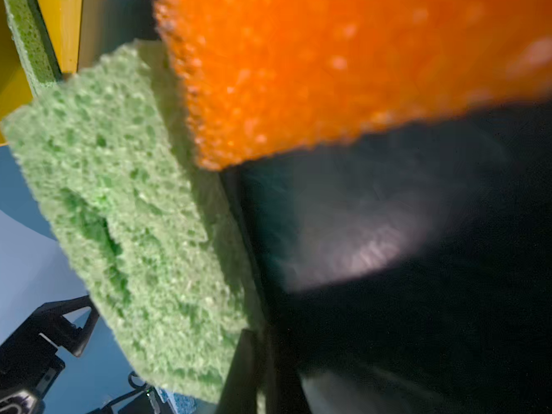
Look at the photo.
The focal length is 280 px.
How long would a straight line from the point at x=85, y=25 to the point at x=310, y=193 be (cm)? Straight line: 20.1cm.
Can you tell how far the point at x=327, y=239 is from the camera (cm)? Maybe 6.8cm.
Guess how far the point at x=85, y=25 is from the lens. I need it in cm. The depth is 16.7cm.
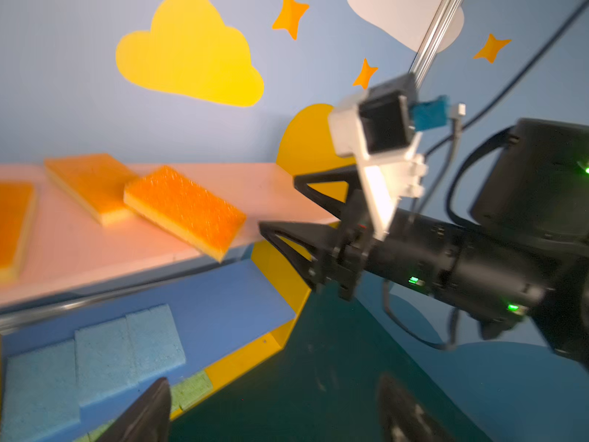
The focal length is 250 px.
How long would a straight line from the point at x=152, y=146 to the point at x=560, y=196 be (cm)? Straight line: 51.7cm.
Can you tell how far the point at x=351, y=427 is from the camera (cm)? Maybe 54.4cm.
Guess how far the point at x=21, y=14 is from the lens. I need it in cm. The depth is 28.8cm.
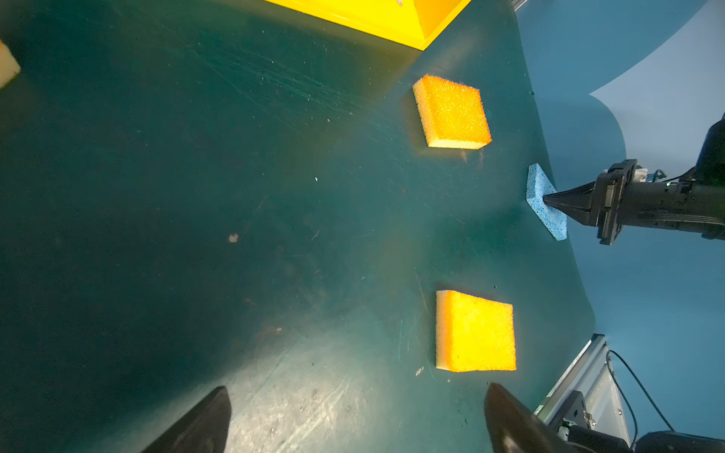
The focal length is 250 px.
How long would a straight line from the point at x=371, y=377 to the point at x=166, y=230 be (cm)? Straight line: 17.0cm.
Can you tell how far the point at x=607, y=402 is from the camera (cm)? Maybe 48.7cm.
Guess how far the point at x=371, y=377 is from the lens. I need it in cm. The depth is 20.3cm.
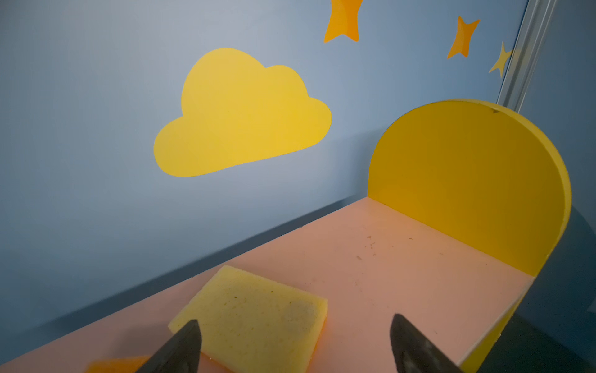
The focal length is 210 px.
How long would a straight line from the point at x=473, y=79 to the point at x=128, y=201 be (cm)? Straight line: 64.8cm.
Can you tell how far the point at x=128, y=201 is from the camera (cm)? Maybe 26.7cm.
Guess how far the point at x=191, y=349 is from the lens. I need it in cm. The depth is 8.5cm.
